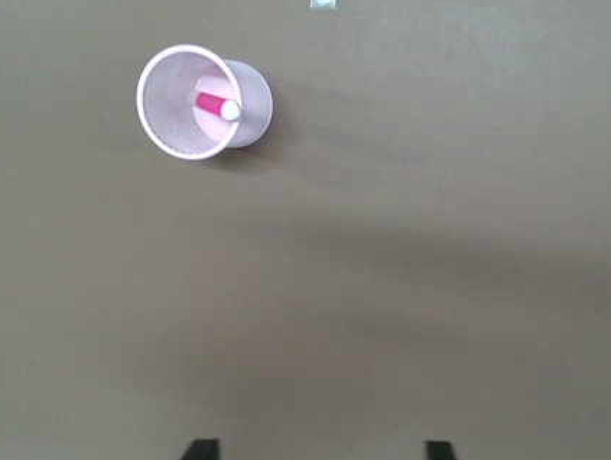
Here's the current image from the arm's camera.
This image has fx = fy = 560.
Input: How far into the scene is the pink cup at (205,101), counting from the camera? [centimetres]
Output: 52.8 centimetres
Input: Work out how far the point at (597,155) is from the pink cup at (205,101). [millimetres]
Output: 361 millimetres
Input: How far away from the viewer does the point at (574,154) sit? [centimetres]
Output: 49.4 centimetres
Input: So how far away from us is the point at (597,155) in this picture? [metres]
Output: 0.489 metres
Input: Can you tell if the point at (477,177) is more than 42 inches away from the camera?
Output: no
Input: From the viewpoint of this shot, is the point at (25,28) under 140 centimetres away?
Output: yes
